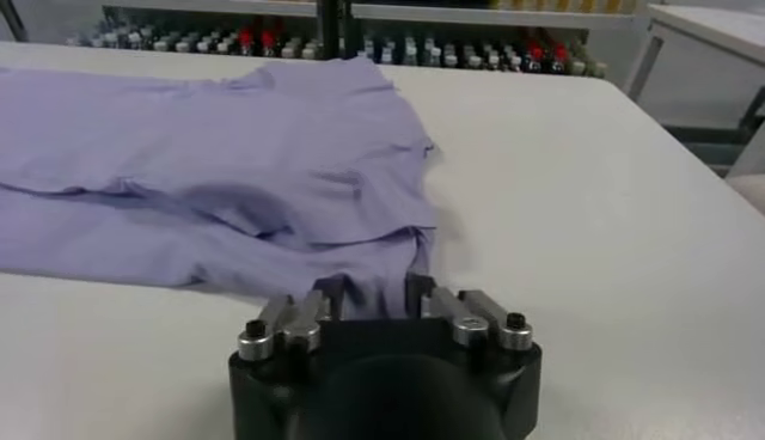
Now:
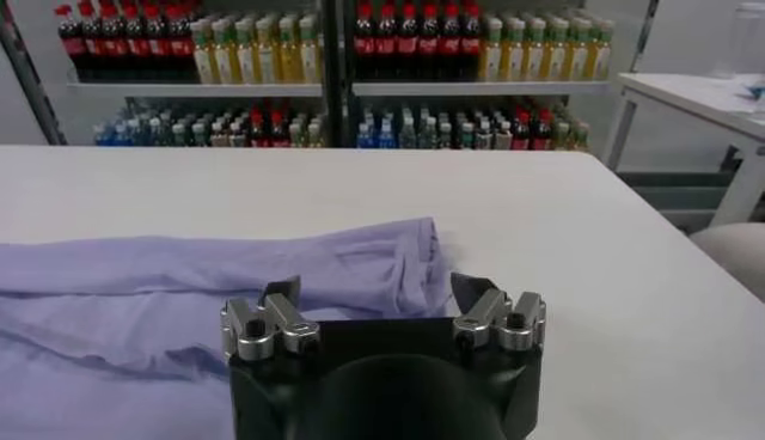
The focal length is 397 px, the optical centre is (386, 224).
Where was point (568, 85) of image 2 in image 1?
[589, 17]
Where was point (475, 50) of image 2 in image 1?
out of view
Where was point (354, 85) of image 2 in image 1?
[353, 5]
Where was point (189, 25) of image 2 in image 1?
out of view
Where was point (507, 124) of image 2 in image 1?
[517, 60]
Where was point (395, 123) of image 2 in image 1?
[396, 53]
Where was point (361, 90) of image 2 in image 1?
[361, 11]
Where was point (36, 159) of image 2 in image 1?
out of view
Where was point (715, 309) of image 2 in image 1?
[742, 249]
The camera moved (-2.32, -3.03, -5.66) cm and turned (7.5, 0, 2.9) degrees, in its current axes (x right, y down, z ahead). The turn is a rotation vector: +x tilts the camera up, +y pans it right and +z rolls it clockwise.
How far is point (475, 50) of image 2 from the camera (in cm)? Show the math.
In image 1: out of view, so can't triangulate
Depth by eye ≈ 132.8 cm
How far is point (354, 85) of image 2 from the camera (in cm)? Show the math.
In image 1: (353, 5)
Lens distortion: small
Corrected for the turn = (353, 5) rotated by (-7.5, 0, -2.9) degrees = (346, 70)
Parallax in y = 70 − 85 = -15 px
Pixels from centre = 70 − 224 = -154 px
Depth = (focal length × move down − pixels from centre × move ahead) / parallax = (397 × (-3.03) − (-154) × (-5.66)) / (-15) = (-1202.91 − 871.64) / (-15) = -2074.55 / (-15) = 138.3 cm
